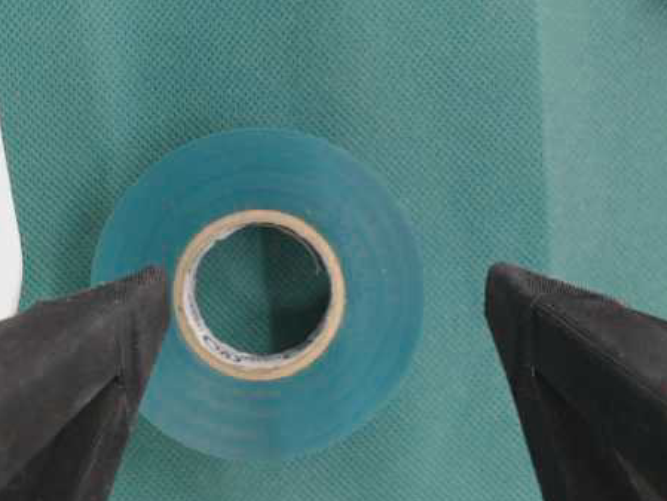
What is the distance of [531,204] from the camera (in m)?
0.224

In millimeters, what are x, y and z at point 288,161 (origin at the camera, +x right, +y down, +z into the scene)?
(-10, -19, 203)

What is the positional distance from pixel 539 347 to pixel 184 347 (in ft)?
0.303

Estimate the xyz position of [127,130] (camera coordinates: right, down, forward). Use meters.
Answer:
(-0.048, -0.028, 0.219)

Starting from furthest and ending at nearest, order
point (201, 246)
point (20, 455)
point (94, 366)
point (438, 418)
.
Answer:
point (438, 418) > point (201, 246) > point (94, 366) > point (20, 455)

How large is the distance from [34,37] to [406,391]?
0.394 ft

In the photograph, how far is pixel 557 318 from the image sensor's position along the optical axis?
128 mm

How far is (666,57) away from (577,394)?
0.131 metres

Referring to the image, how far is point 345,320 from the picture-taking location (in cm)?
20.5

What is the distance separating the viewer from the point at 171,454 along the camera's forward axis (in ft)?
0.725

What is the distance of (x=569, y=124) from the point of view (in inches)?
8.81

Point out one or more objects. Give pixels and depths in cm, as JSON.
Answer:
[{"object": "teal roll", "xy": [259, 292], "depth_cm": 22.1}]

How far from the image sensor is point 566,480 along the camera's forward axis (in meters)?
0.130

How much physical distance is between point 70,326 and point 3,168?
63 mm

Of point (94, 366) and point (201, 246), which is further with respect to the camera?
point (201, 246)

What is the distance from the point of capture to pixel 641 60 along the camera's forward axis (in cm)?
22.4

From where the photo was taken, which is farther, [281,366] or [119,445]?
[281,366]

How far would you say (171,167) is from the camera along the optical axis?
0.661ft
